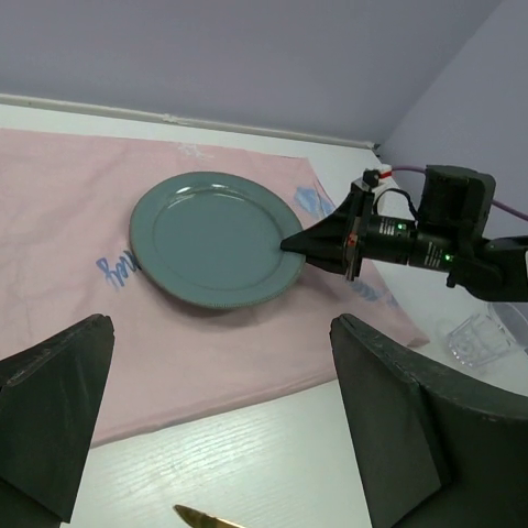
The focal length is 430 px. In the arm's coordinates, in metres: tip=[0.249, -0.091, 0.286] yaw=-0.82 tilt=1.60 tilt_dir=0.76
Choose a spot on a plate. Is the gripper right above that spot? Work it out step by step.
Plate: at (207, 230)
Going straight down, the gripper lands at: (91, 500)
Gap right in the picture ≈ 0.077 m
Gap up in the picture ≈ 0.320 m
Picture right, in the arm's axes = (cos(yaw), sin(yaw)) = (cos(-0.82), sin(-0.82)) = (0.682, -0.731)
Picture up, in the arm's axes = (-sin(yaw), cos(yaw)) = (0.731, 0.682)
Move = gap right * picture right + gap up * picture up = 0.077 * (0.682, -0.731) + 0.320 * (0.731, 0.682) = (0.286, 0.162) m
Goal = tip + move = (0.249, -0.091) + (0.286, 0.162) = (0.535, 0.071) m
Length of the move = sqrt(0.286^2 + 0.162^2) = 0.329 m
Lined up (within 0.02 m)? 0.329 >= 0.02, so no
